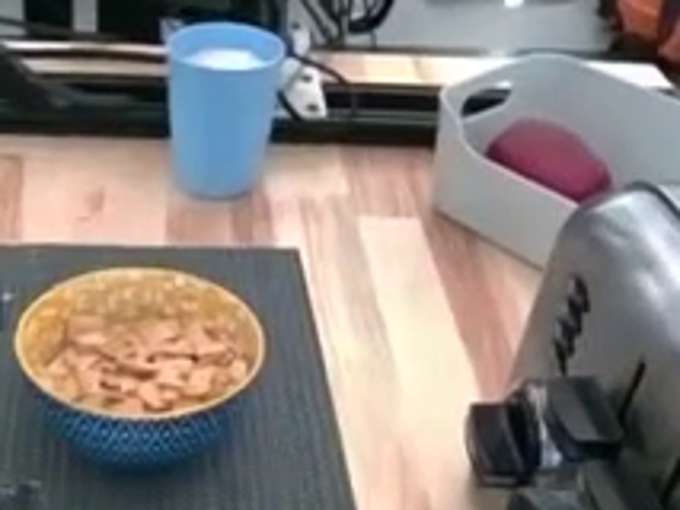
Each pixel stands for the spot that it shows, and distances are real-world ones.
Going straight from pixel <537, 11> to pixel <218, 94> covers 129.2 inches.
Judging by eye, pixel <221, 358> is 20.5 inches from the camera.
The 3D distance between pixel <566, 342> and pixel <221, 358> comes to 7.0 inches.
